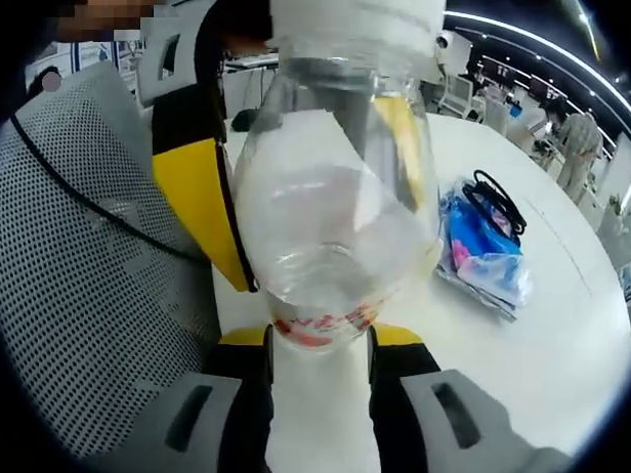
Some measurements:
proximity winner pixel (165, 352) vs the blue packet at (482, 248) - Pixel (165, 352).
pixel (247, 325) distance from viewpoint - 146 mm.
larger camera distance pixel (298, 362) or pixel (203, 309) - Pixel (203, 309).
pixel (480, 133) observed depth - 561 mm.
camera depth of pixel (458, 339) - 137 mm.
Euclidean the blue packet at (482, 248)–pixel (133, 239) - 306 mm.
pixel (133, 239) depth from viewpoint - 119 mm.
